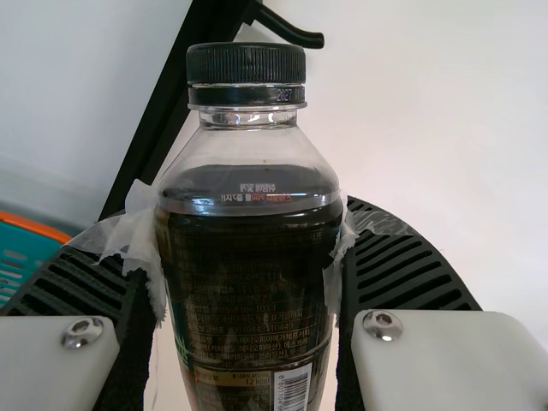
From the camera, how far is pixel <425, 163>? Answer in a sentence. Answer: In this image, the depth of pixel <425, 163> is roughly 485 millimeters.
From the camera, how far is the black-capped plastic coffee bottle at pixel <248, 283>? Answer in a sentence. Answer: In this image, the depth of the black-capped plastic coffee bottle at pixel <248, 283> is roughly 92 millimeters.
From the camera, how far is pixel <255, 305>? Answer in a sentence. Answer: In this image, the depth of pixel <255, 305> is roughly 94 millimeters.
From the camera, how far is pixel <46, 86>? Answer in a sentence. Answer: In this image, the depth of pixel <46, 86> is roughly 368 millimeters.
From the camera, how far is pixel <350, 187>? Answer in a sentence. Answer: In this image, the depth of pixel <350, 187> is roughly 508 millimeters.
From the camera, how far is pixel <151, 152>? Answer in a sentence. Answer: In this image, the depth of pixel <151, 152> is roughly 381 millimeters.
